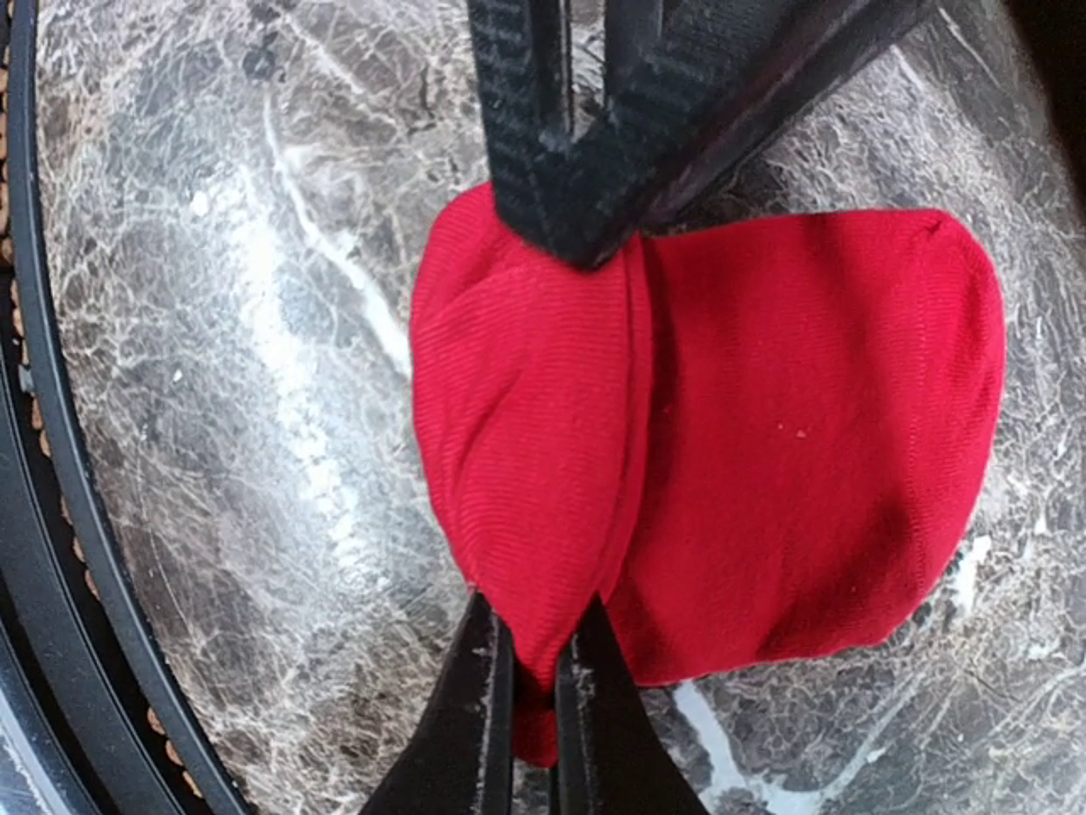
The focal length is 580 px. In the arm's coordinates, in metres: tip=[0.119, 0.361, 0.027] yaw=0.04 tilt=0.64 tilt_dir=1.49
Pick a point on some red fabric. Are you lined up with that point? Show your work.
Red fabric: at (725, 432)
Where the gripper would land if lowered vertically: (534, 616)
Error right in the picture ≈ 0.034 m
Error up in the picture ≈ 0.027 m
Picture right, in the arm's axes = (cos(yaw), sin(yaw)) = (cos(0.04), sin(0.04)) = (0.999, 0.040)
Picture up, in the arm's axes = (-sin(yaw), cos(yaw)) = (-0.040, 0.999)
Move = error right · picture right + error up · picture up = 0.034 · (0.999, 0.040) + 0.027 · (-0.040, 0.999) = (0.033, 0.028) m
Target = tip + move = (0.119, 0.361) + (0.033, 0.028) = (0.152, 0.389) m
Length of the move = √(0.033² + 0.028²) = 0.043 m
Lined up (within 0.02 m)? 0.043 ≥ 0.02, so no
